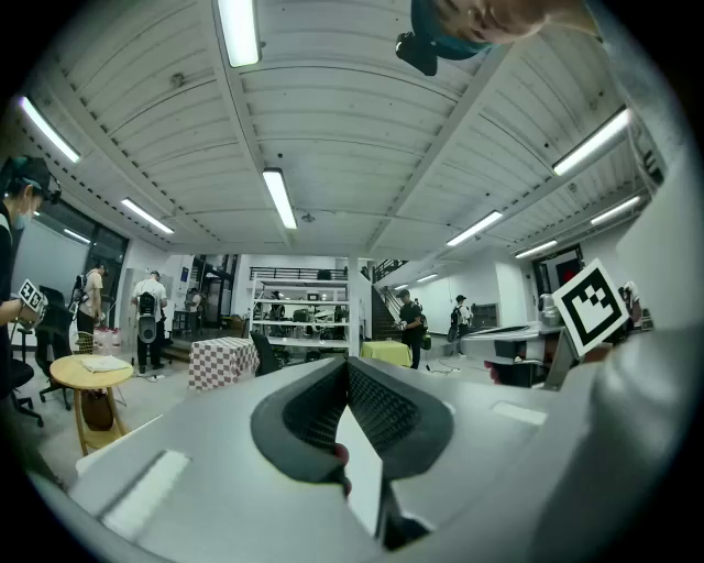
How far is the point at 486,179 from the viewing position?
178.4cm

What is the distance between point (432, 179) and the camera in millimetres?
1977

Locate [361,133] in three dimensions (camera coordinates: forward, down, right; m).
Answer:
(1.419, -1.500, 0.147)

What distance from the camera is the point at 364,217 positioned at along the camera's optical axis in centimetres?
300.9

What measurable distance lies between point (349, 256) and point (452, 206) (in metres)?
2.55

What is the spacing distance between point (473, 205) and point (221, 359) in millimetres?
4386

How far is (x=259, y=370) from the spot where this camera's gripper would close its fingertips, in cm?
223.1

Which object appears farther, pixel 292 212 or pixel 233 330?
pixel 233 330

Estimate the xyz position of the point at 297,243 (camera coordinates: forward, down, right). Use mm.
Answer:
(4054, -827, -1261)

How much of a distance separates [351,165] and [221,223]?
2927mm

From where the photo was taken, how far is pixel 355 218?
3036mm

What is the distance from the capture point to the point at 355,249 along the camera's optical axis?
4226 mm

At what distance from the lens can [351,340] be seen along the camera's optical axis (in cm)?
342.4

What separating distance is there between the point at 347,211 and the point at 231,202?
2.02 m

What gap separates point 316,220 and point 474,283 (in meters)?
4.99

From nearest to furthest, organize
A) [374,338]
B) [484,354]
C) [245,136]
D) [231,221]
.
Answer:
[484,354] → [245,136] → [231,221] → [374,338]

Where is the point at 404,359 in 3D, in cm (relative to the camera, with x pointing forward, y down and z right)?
(260.1, 143.4, 98.0)

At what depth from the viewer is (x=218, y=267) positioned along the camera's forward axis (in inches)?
217.95

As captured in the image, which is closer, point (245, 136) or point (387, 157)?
point (245, 136)

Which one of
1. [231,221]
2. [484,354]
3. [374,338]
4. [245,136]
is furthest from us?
[374,338]

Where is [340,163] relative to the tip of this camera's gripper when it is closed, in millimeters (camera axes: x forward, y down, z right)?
(1709, -1454, -93)

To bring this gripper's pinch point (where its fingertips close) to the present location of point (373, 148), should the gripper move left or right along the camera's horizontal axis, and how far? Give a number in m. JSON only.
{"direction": "right", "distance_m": 0.290}

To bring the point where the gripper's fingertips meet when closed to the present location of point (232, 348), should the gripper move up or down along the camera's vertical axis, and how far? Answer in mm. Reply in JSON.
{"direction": "down", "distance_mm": 780}

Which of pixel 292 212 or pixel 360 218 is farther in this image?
pixel 360 218

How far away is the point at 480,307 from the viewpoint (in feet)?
14.04

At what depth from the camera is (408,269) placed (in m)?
5.60

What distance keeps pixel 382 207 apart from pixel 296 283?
2.28 m
